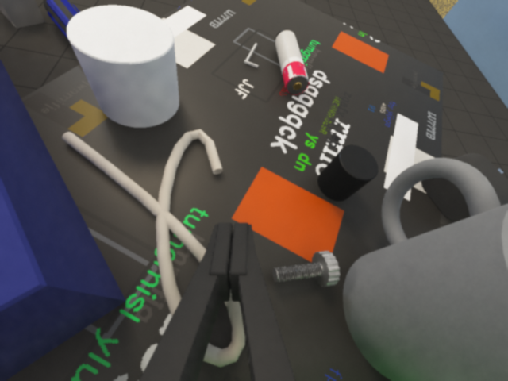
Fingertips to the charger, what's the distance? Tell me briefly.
It's 17.1cm.
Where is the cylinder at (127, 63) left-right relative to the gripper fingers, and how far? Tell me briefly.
Should be 5.6cm to the left.
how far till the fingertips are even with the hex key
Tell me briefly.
17.0cm more.
